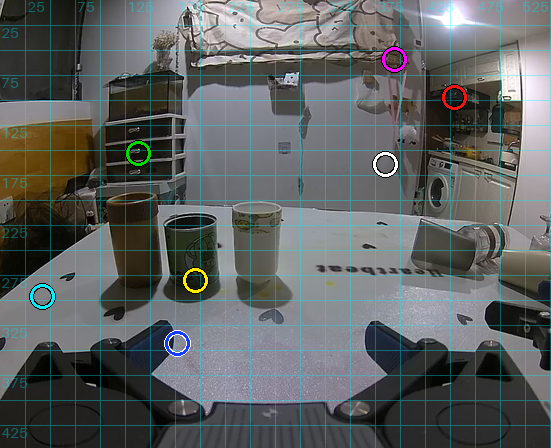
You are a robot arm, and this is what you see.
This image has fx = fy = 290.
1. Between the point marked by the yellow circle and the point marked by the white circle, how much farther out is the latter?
Roughly 92.3 centimetres.
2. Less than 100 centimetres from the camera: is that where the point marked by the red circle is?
no
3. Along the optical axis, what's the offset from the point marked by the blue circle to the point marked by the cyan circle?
The point marked by the cyan circle is 5.0 centimetres farther back.
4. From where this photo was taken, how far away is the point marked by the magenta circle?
It's roughly 109.5 centimetres from the lens.
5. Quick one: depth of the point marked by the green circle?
The camera is 110.3 centimetres from the point marked by the green circle.
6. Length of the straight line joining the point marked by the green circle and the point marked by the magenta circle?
Estimated: 119.1 centimetres.
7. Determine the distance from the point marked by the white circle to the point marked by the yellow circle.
Just about 117.4 centimetres.
